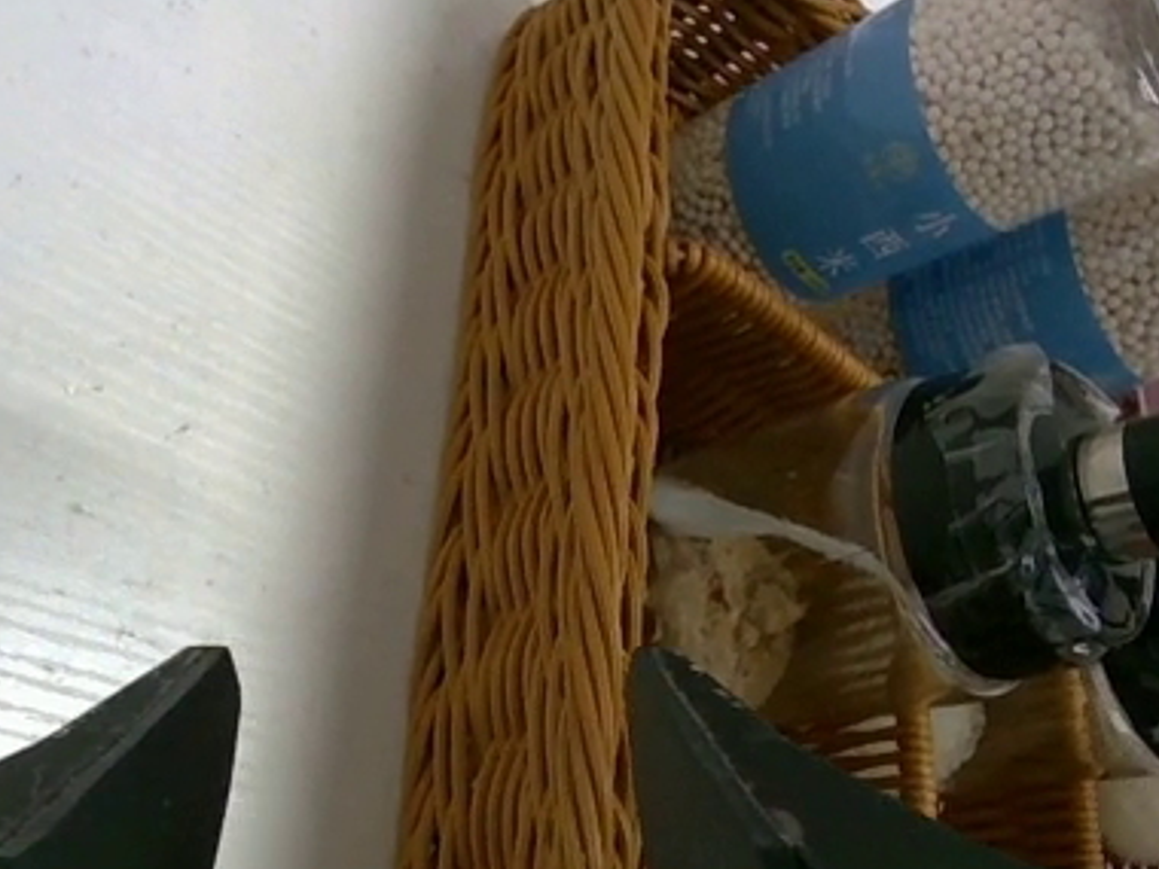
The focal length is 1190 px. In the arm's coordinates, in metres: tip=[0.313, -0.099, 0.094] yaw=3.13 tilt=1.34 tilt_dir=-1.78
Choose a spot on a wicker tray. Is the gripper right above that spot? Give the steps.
Wicker tray: at (614, 343)
Where the gripper would land: (131, 771)
Offset right in the picture ≈ 0.057 m
Offset up in the picture ≈ 0.078 m
Picture right, in the arm's axes = (cos(yaw), sin(yaw)) = (cos(3.13), sin(3.13)) = (-1.000, 0.012)
Picture up, in the arm's axes = (-sin(yaw), cos(yaw)) = (-0.012, -1.000)
Move = offset right · picture right + offset up · picture up = 0.057 · (-1.000, 0.012) + 0.078 · (-0.012, -1.000) = (-0.058, -0.077) m
Goal = tip + move = (0.313, -0.099) + (-0.058, -0.077) = (0.255, -0.176) m
Length of the move = √((-0.058)² + (-0.077)²) = 0.096 m
Lined up (within 0.02 m)? 0.096 ≥ 0.02, so no
